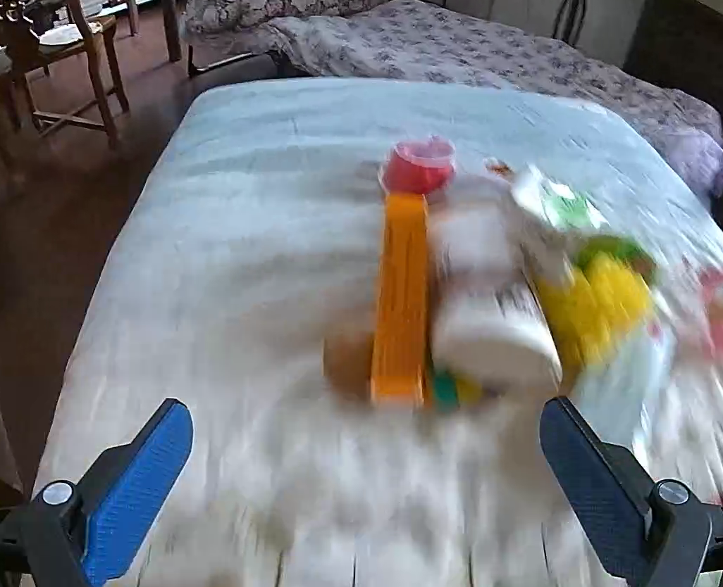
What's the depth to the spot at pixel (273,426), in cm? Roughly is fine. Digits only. 17
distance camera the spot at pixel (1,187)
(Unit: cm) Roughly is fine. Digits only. 110
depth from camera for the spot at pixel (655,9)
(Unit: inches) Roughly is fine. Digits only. 34
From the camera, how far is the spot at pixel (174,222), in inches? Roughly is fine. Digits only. 10
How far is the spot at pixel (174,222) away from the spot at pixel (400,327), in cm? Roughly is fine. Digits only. 17
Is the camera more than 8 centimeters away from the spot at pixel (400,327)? Yes.
